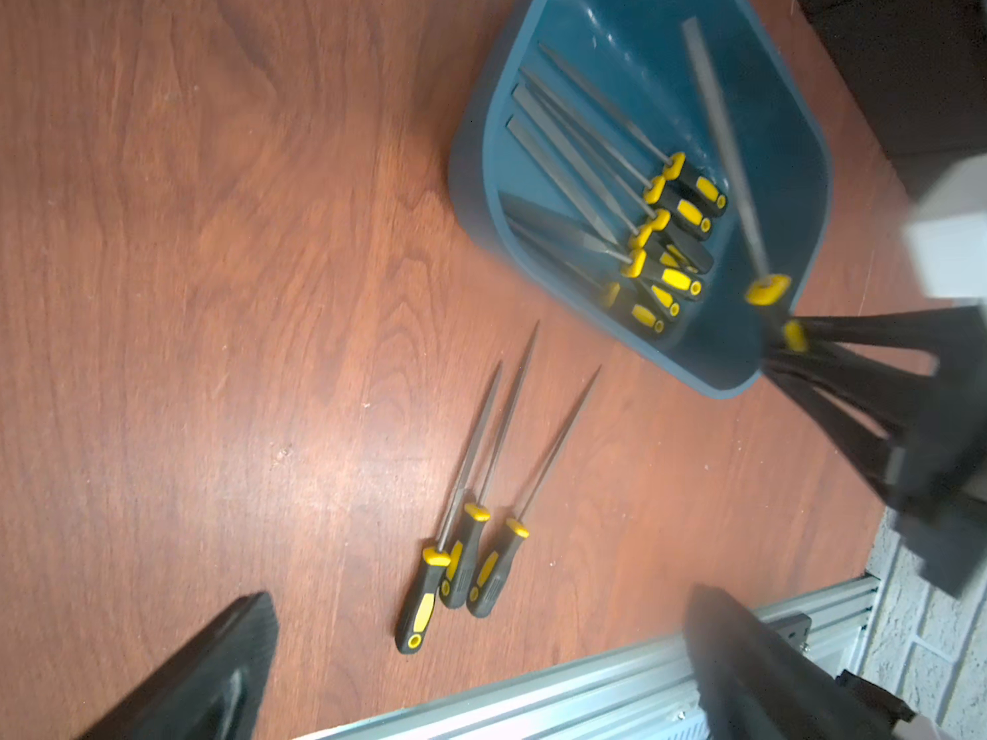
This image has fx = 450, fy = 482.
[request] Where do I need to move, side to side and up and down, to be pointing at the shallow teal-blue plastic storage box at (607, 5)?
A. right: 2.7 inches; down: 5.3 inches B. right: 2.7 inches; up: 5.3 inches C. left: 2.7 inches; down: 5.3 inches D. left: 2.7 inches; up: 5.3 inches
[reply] B.
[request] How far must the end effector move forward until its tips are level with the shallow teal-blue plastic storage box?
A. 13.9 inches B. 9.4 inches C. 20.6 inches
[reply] B.
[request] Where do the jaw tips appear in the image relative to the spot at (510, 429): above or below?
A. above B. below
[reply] B.
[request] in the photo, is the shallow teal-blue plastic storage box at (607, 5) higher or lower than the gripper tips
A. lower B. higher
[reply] B.
